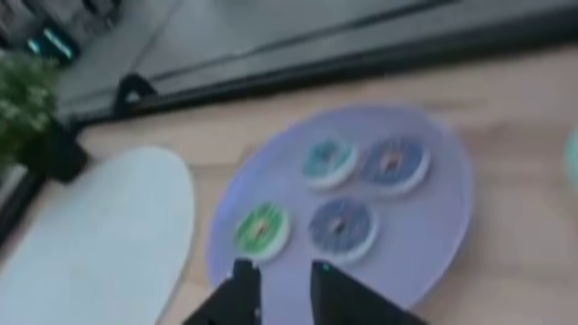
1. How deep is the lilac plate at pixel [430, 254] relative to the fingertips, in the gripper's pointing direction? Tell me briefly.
113 millimetres from the fingertips.
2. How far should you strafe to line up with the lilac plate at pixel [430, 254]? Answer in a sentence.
It's 98 millimetres to the right.
